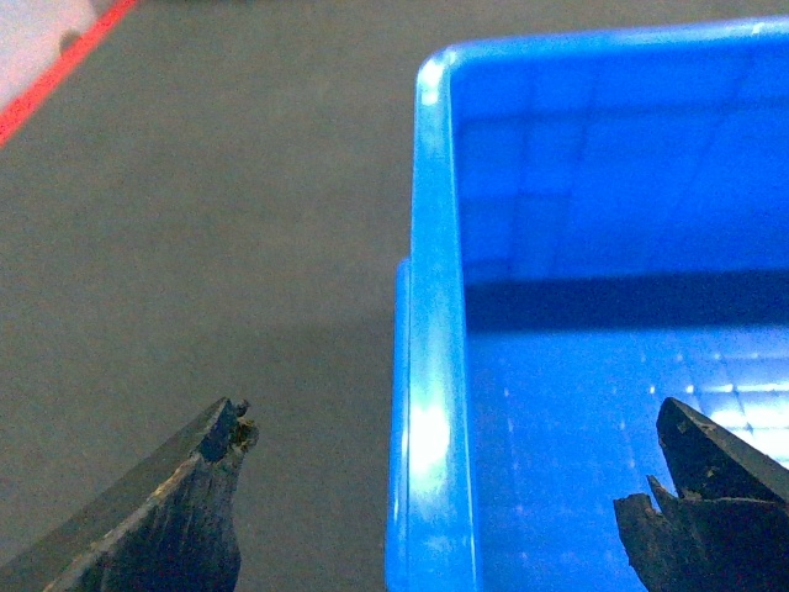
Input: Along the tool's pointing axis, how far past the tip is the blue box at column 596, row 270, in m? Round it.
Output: 0.23 m.
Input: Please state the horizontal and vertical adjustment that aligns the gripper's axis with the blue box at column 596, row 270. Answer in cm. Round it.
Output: Right by 12 cm, down by 8 cm.
